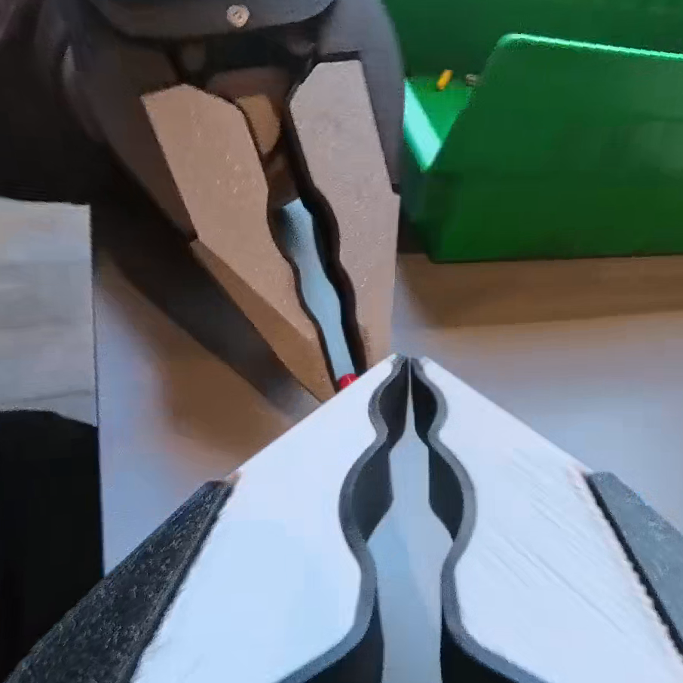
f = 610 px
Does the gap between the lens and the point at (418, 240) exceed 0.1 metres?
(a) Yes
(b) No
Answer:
a
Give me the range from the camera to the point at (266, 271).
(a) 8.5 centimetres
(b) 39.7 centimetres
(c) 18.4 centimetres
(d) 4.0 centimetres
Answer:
c
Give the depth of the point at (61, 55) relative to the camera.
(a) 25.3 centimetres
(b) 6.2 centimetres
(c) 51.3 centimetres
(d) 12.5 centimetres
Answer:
a
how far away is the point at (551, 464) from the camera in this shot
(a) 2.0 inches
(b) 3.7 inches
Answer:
b
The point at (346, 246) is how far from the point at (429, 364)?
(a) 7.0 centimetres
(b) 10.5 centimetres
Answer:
a
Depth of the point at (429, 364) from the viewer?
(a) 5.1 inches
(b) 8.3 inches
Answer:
a
